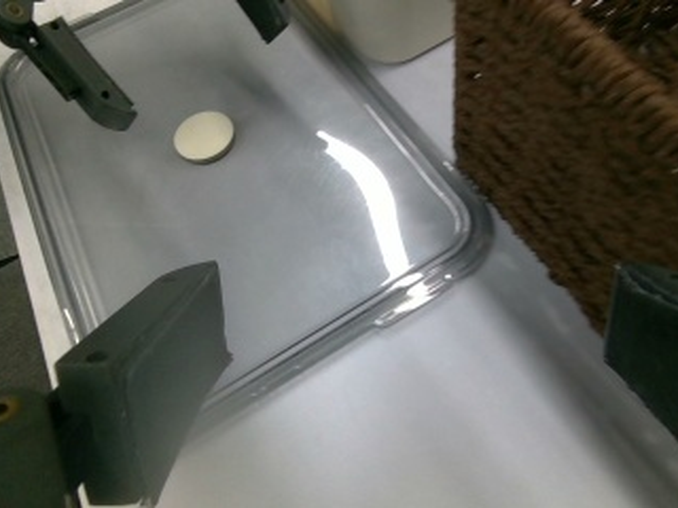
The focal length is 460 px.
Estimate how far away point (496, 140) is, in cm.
19.6
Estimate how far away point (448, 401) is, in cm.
19.4
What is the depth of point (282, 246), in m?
0.234
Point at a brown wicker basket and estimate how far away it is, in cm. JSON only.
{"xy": [607, 87], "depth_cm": 11.7}
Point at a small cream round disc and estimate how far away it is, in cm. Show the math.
Pixel: (204, 134)
Opposite edges: (174, 137), (234, 137)
Span in pixels = 234 - 174 = 60 px
Actual span ≈ 3.6 cm
Distance from the camera = focal length · actual span / span in pixels = 460 · 3.6 / 60 = 27.6 cm
